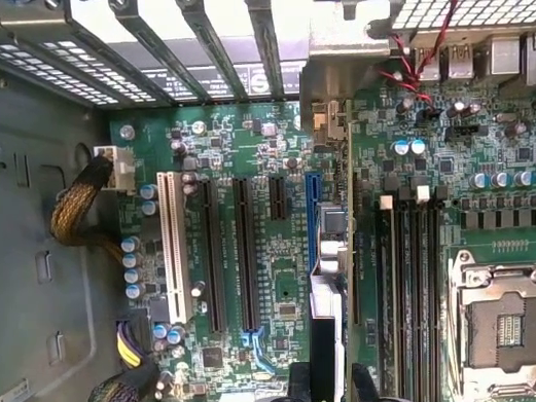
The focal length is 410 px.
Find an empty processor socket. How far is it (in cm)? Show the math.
Location: (507, 329)
Endpoints: (509, 395), (511, 264)
Apparent span = sqrt((511 - 509)**2 + (395 - 264)**2) = 131 px
True span ~ 8.3 cm
Depth = focal length * true span / apparent span = 410 * 8.3 / 131 = 26.0 cm
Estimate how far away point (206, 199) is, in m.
0.229
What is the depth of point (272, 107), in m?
0.230
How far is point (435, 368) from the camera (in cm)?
24.8
